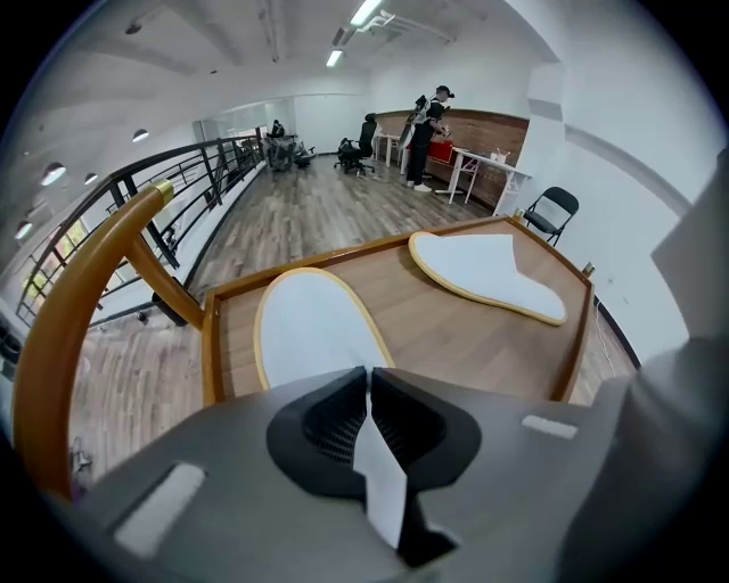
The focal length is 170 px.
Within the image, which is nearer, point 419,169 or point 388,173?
point 419,169

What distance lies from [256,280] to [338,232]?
4.696ft

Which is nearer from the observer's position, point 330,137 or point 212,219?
point 212,219

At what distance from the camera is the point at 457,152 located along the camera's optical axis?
1681mm

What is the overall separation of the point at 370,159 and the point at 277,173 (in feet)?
8.616

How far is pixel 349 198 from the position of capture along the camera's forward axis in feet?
6.956

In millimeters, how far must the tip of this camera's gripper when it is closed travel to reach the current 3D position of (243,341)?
127

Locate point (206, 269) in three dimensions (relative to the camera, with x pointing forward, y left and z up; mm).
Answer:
(1154, 1367, 138)

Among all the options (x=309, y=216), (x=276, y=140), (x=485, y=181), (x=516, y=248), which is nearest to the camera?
(x=516, y=248)

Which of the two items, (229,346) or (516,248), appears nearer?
(229,346)

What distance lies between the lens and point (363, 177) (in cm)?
292.1

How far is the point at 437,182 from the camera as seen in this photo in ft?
9.587

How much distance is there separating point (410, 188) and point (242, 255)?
2592 millimetres

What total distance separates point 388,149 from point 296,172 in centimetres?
221.5

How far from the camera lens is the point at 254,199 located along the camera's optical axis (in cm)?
216.7

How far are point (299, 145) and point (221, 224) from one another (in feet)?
10.300

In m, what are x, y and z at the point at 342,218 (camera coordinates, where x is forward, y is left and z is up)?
(1.723, 0.254, 0.709)

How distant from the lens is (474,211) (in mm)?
2154

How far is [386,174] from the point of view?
3131mm

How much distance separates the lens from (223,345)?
0.440 feet

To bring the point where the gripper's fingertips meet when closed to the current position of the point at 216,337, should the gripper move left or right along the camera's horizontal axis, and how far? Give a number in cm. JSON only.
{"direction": "left", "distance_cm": 15.8}

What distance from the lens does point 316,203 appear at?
6.567 feet

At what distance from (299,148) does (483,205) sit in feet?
13.804

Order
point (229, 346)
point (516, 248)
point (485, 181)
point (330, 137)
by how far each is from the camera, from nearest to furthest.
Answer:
point (229, 346) < point (516, 248) < point (485, 181) < point (330, 137)

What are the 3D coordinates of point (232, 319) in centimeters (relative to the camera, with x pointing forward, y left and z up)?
(15.2, 14.0, -3.6)

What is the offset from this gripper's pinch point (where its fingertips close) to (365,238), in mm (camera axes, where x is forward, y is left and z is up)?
(1357, 20, 464)
